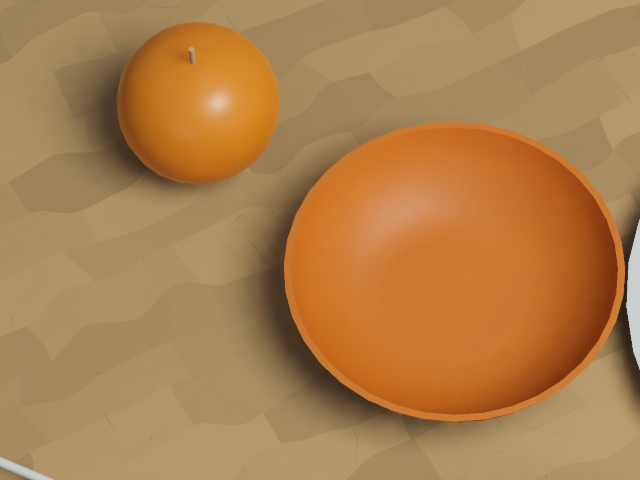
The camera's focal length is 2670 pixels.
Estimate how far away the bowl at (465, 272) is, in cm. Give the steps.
Physical span ≈ 14.2 cm
Edge pixels: (284, 272), (624, 272)
Span in the image = 624 − 284 = 340 px
Depth = focal length × physical span / span in the image = 2670 × 14.2 / 340 = 111.5 cm
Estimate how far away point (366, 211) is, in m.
1.153
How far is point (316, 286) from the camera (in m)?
1.131
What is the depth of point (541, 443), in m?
1.111
